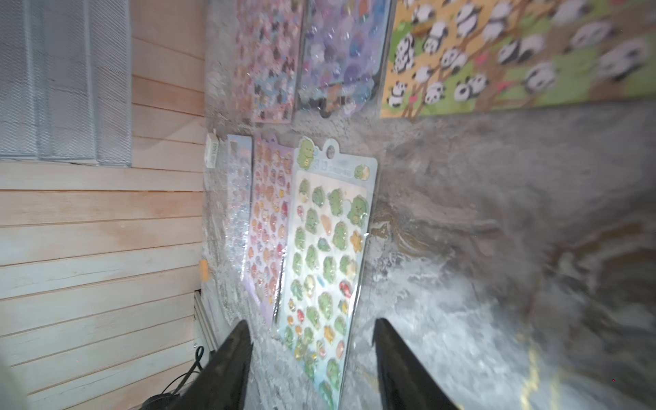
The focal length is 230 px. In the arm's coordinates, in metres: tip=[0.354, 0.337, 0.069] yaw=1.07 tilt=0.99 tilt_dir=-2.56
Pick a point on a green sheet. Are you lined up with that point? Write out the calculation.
Green sheet: at (326, 248)
Where the gripper would land if lowered vertically: (403, 292)
Gap right in the picture ≈ -0.068 m
Gap up in the picture ≈ 0.010 m
Picture right, in the arm's axes = (cos(yaw), sin(yaw)) = (cos(1.07), sin(1.07)) = (0.480, 0.877)
Picture up, in the arm's axes = (-sin(yaw), cos(yaw)) = (-0.877, 0.480)
Move = gap right * picture right + gap up * picture up = -0.068 * (0.480, 0.877) + 0.010 * (-0.877, 0.480) = (-0.041, -0.055) m
Goal = tip + move = (0.354, 0.337) + (-0.041, -0.055) = (0.313, 0.282) m
Distance to move = sqrt((-0.041)^2 + (-0.055)^2) = 0.069 m
Lined up (within 0.02 m)? 0.069 >= 0.02, so no
